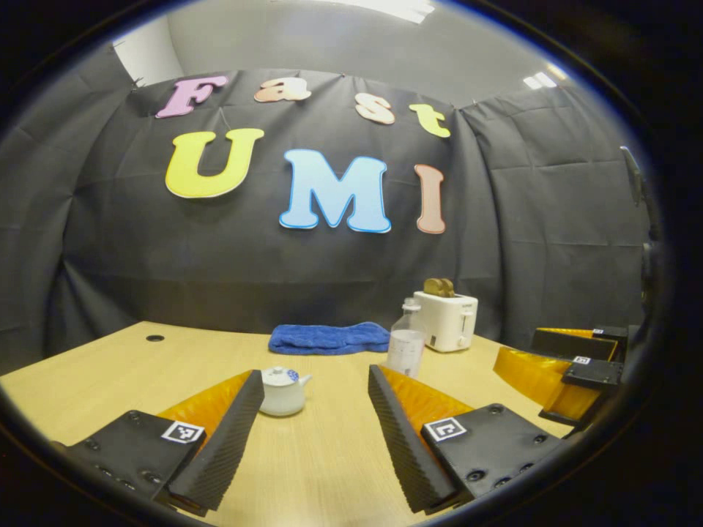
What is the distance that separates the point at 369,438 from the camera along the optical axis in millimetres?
241

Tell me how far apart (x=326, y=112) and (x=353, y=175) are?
0.362m

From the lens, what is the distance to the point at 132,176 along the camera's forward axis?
513 millimetres

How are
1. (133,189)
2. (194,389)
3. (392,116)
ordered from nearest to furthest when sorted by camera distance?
(194,389)
(133,189)
(392,116)

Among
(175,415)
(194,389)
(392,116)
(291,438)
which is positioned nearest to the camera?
(175,415)

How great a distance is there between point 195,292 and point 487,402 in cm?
83.2

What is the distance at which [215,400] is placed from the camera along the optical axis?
0.085 m

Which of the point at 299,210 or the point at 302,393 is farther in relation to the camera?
the point at 299,210

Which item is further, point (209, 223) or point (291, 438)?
point (209, 223)

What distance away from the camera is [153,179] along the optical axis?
0.547 m

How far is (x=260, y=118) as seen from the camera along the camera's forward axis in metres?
0.694

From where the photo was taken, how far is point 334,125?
0.767 m

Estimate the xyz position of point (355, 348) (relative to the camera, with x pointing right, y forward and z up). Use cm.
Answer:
(1.7, 60.3, -26.4)

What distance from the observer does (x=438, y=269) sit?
2.756ft

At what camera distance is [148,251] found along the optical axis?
0.550 meters

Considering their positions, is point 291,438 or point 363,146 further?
point 363,146

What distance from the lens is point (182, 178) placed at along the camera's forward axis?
22.92 inches

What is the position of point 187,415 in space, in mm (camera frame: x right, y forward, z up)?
(-70, 64, -79)

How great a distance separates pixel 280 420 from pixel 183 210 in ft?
2.365

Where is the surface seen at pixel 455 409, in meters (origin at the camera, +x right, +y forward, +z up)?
(0.053, 0.083, -0.076)

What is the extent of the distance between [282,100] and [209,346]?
3.502 ft

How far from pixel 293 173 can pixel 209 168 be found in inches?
11.57

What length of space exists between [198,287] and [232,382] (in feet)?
2.135
